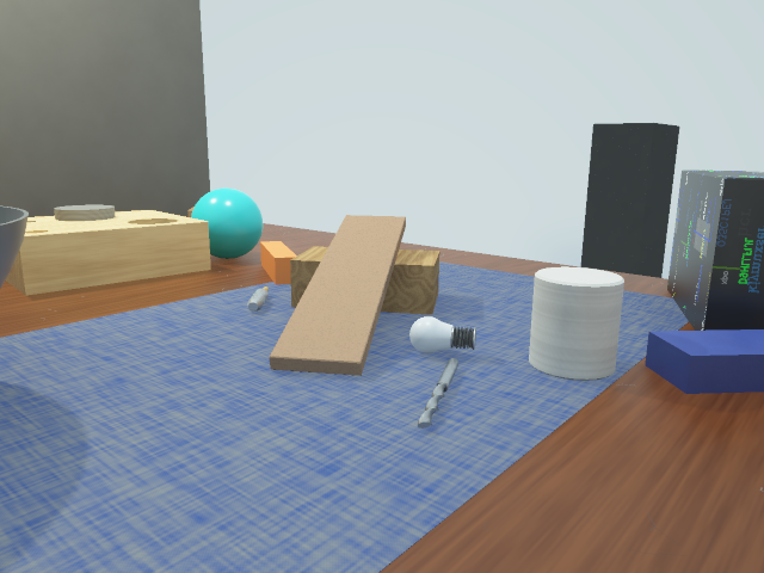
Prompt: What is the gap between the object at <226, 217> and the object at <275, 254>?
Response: 0.018 metres

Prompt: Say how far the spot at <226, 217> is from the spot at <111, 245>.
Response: 0.106 metres

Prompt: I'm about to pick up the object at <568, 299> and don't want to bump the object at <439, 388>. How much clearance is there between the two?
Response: 0.037 metres

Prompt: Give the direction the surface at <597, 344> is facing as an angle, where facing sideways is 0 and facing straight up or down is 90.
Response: 0 deg

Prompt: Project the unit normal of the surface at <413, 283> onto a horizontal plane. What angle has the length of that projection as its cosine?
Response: 0 deg

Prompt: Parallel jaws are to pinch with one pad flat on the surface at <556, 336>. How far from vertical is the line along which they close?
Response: 90 deg

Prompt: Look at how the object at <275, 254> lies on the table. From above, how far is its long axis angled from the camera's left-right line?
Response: 71 deg

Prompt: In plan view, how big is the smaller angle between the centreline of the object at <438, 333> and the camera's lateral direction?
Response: 13 deg

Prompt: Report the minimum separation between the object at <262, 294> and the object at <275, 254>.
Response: 0.034 metres

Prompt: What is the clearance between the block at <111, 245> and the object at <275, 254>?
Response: 0.045 metres

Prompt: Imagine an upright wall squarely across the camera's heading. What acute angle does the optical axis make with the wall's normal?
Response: 13 deg

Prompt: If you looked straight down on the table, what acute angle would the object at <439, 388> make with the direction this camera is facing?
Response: 16 deg

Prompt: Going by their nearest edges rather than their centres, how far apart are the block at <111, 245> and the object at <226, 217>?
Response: 0.006 metres

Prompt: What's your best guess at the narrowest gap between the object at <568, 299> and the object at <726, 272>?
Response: 0.073 metres

